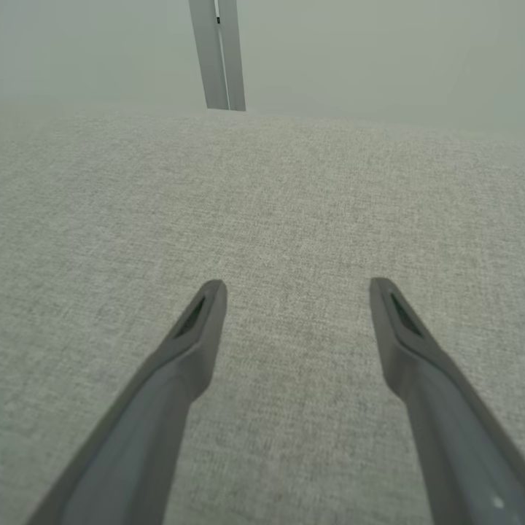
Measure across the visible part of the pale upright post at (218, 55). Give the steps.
Real size ≈ 7.4 cm
Edges: (197, 57), (240, 53)
Size in the image = √((240 − 197)² + (57 − 53)²) = 43 px
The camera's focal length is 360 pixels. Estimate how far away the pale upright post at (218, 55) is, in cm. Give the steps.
Depth = focal length × real size ÷ size in the image = 360 × 7.4 ÷ 43 = 62.0 cm
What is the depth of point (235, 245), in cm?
15.9
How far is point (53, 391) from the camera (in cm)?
11.2
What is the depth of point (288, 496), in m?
0.09
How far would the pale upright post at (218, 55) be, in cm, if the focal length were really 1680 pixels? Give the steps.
Depth = focal length × real size ÷ size in the image = 1680 × 7.4 ÷ 43 = 289.1 cm
